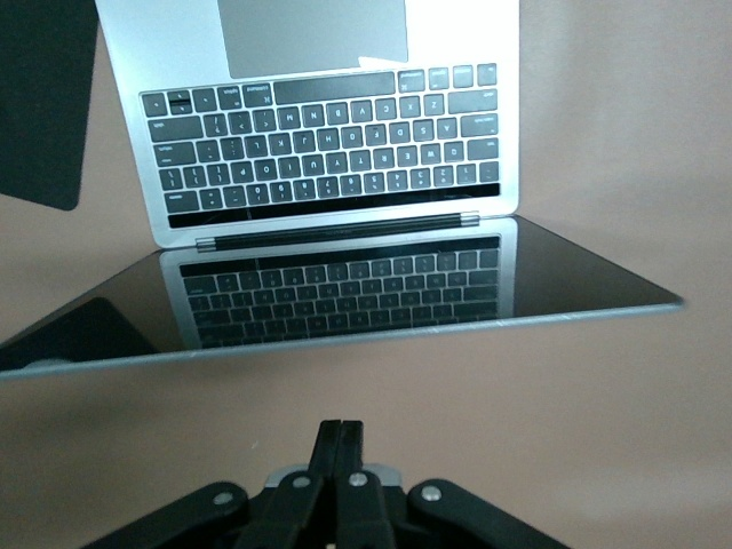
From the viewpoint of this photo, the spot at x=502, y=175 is 363 millimetres away.
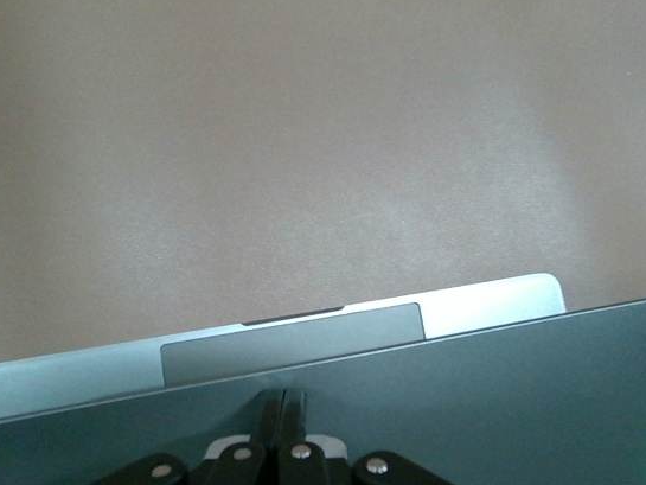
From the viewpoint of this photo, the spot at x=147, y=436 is 161 millimetres away.
